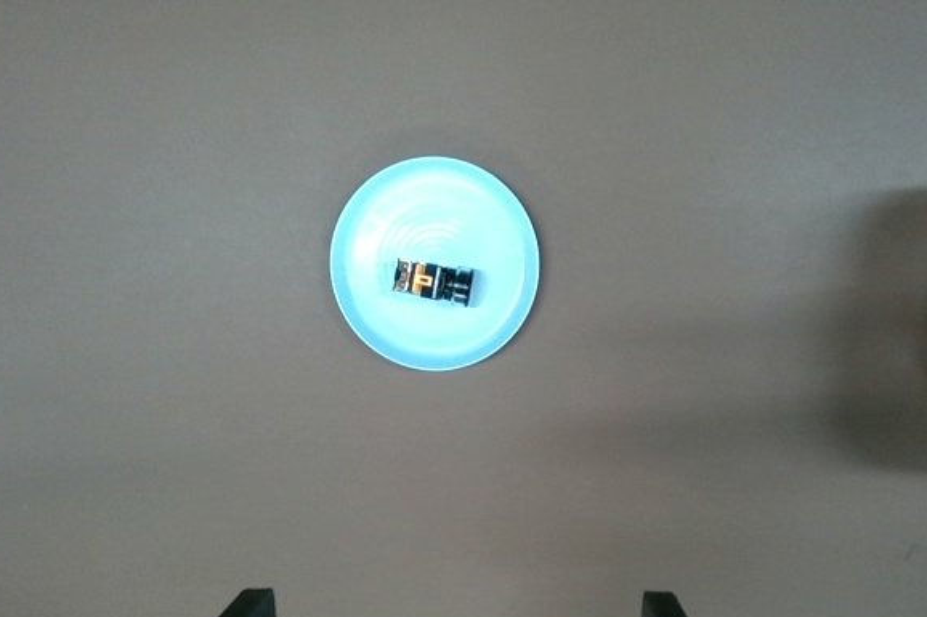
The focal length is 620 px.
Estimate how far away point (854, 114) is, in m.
0.525
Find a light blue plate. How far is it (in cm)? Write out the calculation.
Location: (445, 212)
Endpoints: (434, 157), (434, 371)
Apparent span = 371 - 157 = 214 px
Physical span: about 18.6 cm
Distance = focal length * physical span / apparent span = 620 * 18.6 / 214 = 53.9 cm
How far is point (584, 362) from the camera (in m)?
0.575
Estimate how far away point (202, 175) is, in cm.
55.6
